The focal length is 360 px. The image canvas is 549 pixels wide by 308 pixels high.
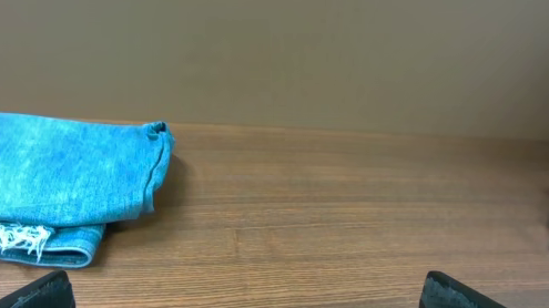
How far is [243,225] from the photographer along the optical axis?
39.1 centimetres

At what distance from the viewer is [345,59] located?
61.1 cm

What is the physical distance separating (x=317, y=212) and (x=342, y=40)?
302 mm

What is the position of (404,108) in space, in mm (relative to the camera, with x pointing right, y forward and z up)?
(240, 688, 85)

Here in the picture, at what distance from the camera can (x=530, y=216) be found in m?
0.514

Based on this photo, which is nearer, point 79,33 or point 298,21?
point 79,33

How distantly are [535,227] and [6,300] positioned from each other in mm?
582

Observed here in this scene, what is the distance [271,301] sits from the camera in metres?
0.307

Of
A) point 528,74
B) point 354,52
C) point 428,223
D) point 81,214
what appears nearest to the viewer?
point 81,214

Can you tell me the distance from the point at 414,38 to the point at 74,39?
53.3cm

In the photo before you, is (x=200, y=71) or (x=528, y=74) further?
(x=528, y=74)

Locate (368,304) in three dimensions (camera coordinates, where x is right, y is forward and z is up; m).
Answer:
(0.084, 0.324, -0.135)

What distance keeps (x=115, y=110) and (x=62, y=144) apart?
17.2 cm

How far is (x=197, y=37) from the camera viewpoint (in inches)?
21.16

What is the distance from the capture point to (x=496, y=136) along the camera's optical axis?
0.776 m

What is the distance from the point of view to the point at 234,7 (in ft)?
1.734

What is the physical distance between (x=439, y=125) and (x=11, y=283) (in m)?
0.720

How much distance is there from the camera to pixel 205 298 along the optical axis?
29.8cm

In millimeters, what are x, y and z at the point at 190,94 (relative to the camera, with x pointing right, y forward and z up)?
(-137, 580, 96)

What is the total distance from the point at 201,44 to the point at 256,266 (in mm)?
353

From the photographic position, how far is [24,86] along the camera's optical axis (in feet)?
1.692

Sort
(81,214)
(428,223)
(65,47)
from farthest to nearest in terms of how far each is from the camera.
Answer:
(65,47)
(428,223)
(81,214)
